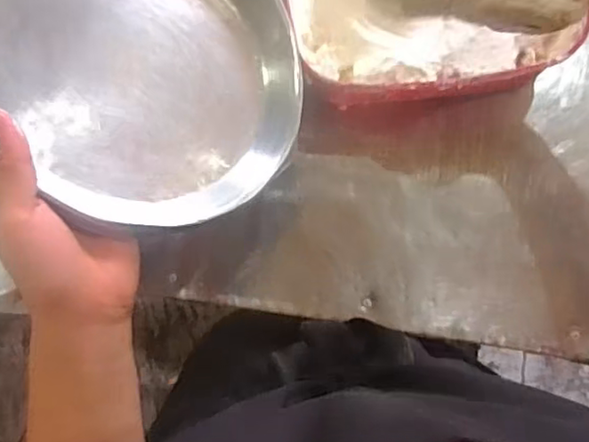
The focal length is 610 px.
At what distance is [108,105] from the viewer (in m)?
0.352

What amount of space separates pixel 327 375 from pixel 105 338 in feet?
0.470

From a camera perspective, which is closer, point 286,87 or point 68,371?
point 68,371

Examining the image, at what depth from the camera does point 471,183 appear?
465mm

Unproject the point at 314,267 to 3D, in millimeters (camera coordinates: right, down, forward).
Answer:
(14, 35, 464)

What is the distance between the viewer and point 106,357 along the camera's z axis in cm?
30.8

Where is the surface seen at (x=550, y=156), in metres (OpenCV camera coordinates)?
(0.187, -0.048, 0.463)

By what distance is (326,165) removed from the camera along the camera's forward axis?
0.473 meters

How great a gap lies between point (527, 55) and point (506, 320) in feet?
0.607

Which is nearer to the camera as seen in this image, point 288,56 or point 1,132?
point 1,132

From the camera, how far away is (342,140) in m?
0.474

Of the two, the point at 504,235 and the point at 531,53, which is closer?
the point at 531,53

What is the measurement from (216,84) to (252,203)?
0.118 meters

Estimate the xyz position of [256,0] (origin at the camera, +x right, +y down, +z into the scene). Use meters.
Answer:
(-0.024, -0.138, 0.384)

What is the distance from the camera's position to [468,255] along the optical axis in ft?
1.507

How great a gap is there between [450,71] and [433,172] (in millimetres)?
83

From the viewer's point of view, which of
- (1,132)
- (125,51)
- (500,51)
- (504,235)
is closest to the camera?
(1,132)

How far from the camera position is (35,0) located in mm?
348

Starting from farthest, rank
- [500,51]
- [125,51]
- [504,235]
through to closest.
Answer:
1. [504,235]
2. [500,51]
3. [125,51]

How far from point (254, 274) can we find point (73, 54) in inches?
7.98

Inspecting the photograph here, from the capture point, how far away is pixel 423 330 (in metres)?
0.454

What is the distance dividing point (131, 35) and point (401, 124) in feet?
0.700

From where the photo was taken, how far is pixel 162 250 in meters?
0.464
